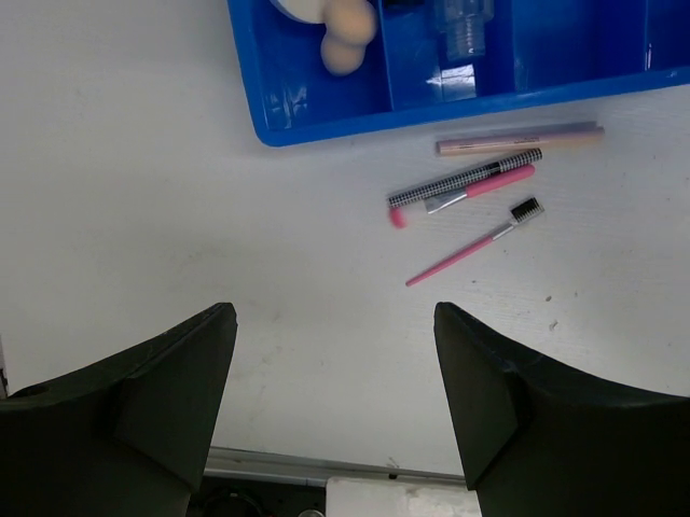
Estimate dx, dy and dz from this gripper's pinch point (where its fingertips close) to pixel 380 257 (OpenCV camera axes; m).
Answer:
(0.035, -0.022, 0.230)

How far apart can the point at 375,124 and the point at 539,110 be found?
0.156 m

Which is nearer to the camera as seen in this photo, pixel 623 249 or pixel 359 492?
pixel 623 249

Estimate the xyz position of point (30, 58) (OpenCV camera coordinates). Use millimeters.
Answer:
(-264, -172, 348)

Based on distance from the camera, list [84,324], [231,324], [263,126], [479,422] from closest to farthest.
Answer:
[479,422] < [231,324] < [263,126] < [84,324]

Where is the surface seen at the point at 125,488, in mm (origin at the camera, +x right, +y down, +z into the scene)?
(-42, 42, 79)

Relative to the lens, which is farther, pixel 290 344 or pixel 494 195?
pixel 290 344

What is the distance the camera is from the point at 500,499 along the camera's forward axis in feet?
0.285

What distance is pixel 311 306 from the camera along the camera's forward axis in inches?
15.62

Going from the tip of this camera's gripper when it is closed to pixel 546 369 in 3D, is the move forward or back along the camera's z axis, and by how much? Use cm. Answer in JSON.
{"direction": "back", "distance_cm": 6.6}

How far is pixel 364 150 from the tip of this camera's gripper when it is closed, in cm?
23.3

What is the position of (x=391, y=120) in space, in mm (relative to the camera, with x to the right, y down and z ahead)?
(28, -92, 267)

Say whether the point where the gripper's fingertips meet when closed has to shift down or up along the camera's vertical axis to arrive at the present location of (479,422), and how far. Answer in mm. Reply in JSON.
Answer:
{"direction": "down", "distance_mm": 21}

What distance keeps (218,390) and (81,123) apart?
33.8 cm

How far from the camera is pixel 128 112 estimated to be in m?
0.356

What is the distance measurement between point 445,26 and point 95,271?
1.219 ft

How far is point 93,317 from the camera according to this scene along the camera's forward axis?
0.414m

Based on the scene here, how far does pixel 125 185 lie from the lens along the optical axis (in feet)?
1.228

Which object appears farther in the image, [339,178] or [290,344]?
[290,344]

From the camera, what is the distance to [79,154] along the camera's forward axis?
0.369m

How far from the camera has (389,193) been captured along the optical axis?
362 millimetres

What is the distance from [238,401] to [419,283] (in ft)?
0.723

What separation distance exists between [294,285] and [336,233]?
6.4 centimetres

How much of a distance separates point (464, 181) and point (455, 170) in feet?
0.040

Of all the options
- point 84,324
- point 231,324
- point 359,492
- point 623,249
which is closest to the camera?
point 231,324

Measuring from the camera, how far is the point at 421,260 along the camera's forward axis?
378mm

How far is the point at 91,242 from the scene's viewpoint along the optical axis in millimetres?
392
